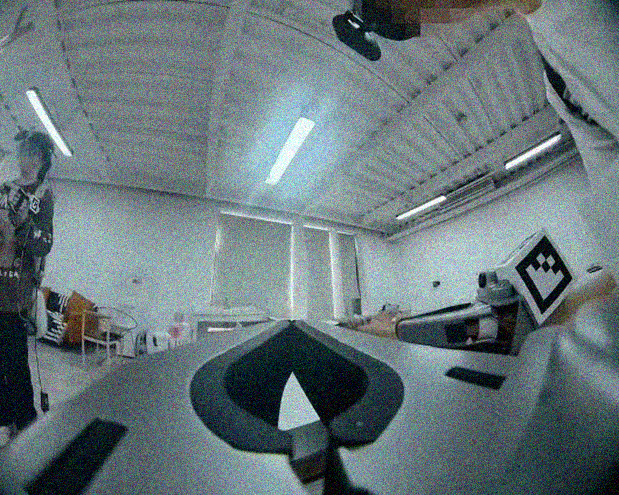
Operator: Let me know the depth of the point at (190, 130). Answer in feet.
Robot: 5.3
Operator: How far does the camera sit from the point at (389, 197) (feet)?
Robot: 12.0
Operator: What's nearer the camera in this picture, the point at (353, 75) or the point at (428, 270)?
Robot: point at (353, 75)
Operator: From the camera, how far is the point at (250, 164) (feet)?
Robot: 7.8
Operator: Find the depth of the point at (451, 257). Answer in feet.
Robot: 12.3
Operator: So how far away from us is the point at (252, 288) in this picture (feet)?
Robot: 10.3
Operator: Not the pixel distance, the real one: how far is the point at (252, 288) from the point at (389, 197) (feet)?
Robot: 11.2
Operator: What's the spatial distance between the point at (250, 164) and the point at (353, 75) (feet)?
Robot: 5.9
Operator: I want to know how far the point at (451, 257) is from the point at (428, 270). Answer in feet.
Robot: 2.4
